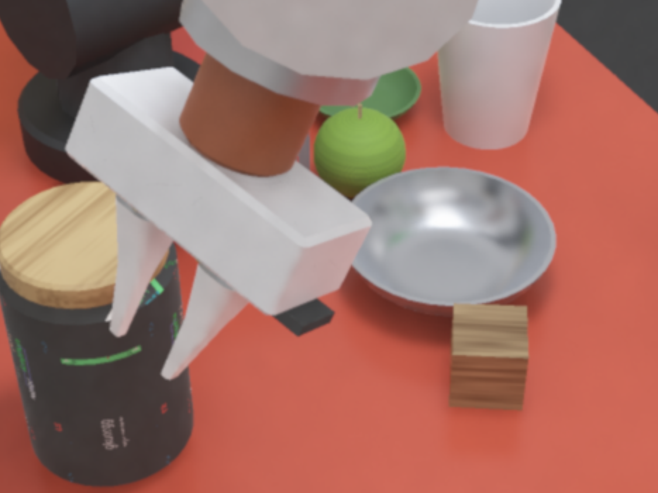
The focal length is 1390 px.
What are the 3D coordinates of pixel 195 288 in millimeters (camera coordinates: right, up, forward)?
(-51, -16, 536)

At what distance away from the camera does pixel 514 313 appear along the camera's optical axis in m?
0.77

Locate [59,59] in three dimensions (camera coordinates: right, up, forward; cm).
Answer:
(-16.4, 11.4, 86.1)

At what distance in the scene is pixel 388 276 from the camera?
84.7cm

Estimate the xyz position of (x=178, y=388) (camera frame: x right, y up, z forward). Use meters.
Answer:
(-0.077, -0.072, 0.714)

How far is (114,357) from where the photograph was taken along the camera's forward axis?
666 millimetres

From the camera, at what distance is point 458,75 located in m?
0.92

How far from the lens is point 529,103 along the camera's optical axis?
3.081 feet

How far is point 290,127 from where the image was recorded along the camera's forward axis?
50.3cm

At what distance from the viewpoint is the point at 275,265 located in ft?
1.63

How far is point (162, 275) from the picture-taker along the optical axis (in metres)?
0.67

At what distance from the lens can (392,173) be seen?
2.918ft
